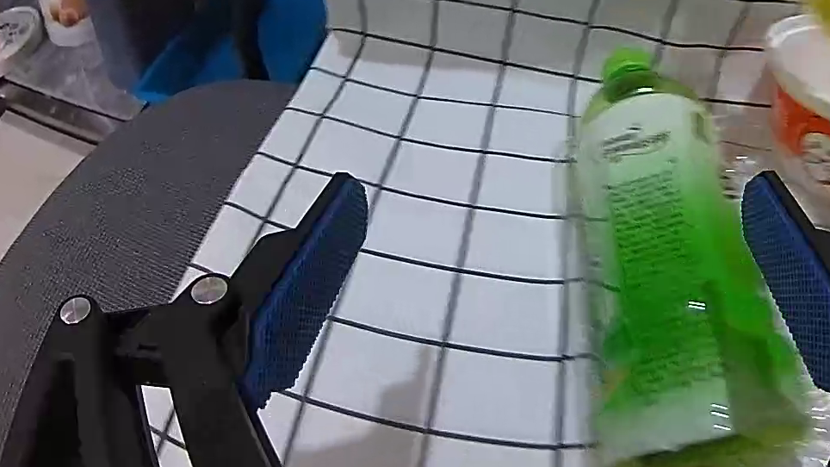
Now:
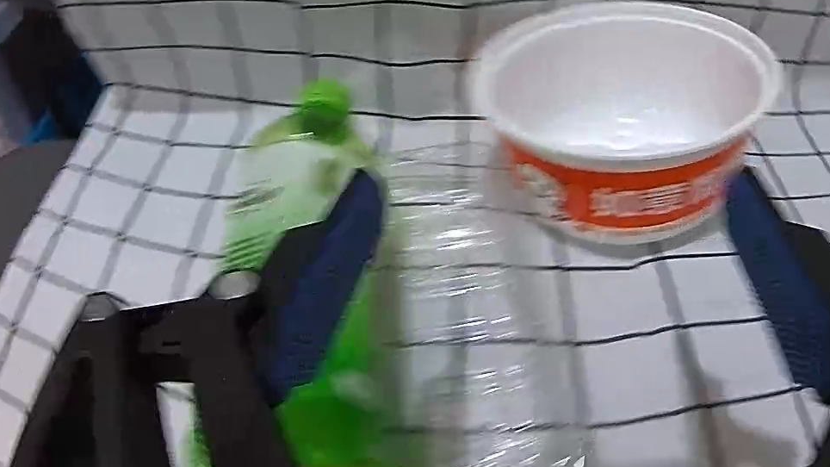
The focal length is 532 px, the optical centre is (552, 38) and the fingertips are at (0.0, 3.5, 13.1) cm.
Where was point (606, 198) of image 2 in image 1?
out of view
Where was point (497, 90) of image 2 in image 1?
[789, 69]
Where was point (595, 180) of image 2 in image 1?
out of view
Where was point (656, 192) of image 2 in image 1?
out of view
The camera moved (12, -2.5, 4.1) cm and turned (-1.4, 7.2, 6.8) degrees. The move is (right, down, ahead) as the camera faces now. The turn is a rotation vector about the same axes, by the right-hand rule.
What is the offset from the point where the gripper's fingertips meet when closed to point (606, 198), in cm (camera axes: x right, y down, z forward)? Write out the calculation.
In image 1: out of view, so can't triangulate
Depth by eye ≈ 20.5 cm
Right of the camera ≈ 2.2 cm
Down from the camera ≈ 6.4 cm
Offset = (right, down, depth) - fingertips = (2.2, 6.4, 20.5) - (0.0, 3.5, 13.1) = (2.2, 2.9, 7.4) cm
Would closing now pinch that exact spot? no
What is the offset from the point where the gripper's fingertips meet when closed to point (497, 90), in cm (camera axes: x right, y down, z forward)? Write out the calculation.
In image 1: (789, 69)
Lens distortion: too large to triangulate
Depth by eye ≈ 25.1 cm
Right of the camera = (x - centre x) * depth / focal length = (497 - 552) * 25.1 / 532 = -2.6 cm
Down from the camera = (y - centre y) * depth / focal length = (90 - 38) * 25.1 / 532 = 2.5 cm
Offset = (right, down, depth) - fingertips = (-2.6, 2.5, 25.1) - (0.0, 3.5, 13.1) = (-2.6, -1.0, 12.0) cm
Would closing now pinch that exact spot? no
